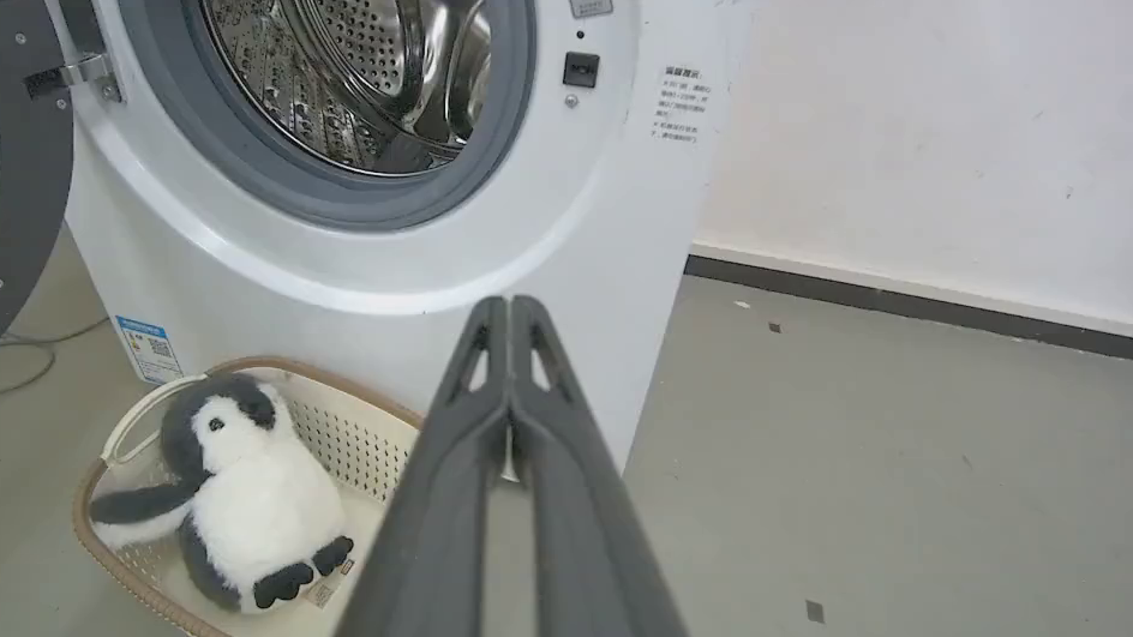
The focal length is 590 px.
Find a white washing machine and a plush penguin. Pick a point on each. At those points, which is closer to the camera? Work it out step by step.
White washing machine: pixel (359, 65), depth ≈ 81.5 cm
Plush penguin: pixel (252, 509), depth ≈ 49.8 cm
Depths: 49.8 < 81.5
Closer to the camera: plush penguin
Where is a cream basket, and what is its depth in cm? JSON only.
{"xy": [353, 425], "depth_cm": 61.0}
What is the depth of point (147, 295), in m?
0.634
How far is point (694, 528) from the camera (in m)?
0.654
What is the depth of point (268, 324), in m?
0.604
